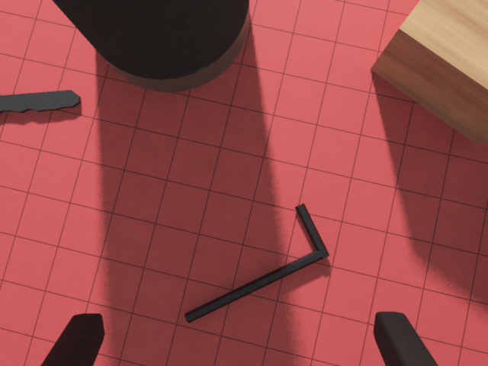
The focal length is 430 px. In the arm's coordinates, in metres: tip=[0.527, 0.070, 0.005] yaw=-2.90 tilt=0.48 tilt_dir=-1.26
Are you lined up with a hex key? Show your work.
Hex key: at (270, 276)
Spot straight below the gripper: (245, 293)
Offset right in the image: about 0.010 m
Offset up in the image: about 0.006 m
Image right, in the arm's axes = (cos(yaw), sin(yaw)) = (cos(-2.90), sin(-2.90)) = (-0.971, -0.239)
Image up, in the arm's axes = (-sin(yaw), cos(yaw)) = (0.239, -0.971)
Move = offset right * image right + offset up * image up = 0.010 * (-0.971, -0.239) + 0.006 * (0.239, -0.971) = (-0.008, -0.008) m
Target = tip + move = (0.527, 0.070) + (-0.008, -0.008) = (0.519, 0.062) m
Distance to move = sqrt((-0.008)^2 + (-0.008)^2) = 0.011 m
Lined up (within 0.02 m)? 0.011 < 0.02, so yes
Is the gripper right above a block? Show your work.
Block: at (443, 62)
Spot straight below the gripper: (245, 293)
Offset right in the image: about 0.064 m
Offset up in the image: about 0.075 m
Image right, in the arm's axes = (cos(yaw), sin(yaw)) = (cos(-2.90), sin(-2.90)) = (-0.971, -0.239)
Image up, in the arm's axes = (-sin(yaw), cos(yaw)) = (0.239, -0.971)
Move = offset right * image right + offset up * image up = 0.064 * (-0.971, -0.239) + 0.075 * (0.239, -0.971) = (-0.044, -0.088) m
Target = tip + move = (0.527, 0.070) + (-0.044, -0.088) = (0.483, -0.018) m
Distance to move = sqrt((-0.044)^2 + (-0.088)^2) = 0.098 m
Lined up (within 0.02 m)? 0.098 >= 0.02, so no
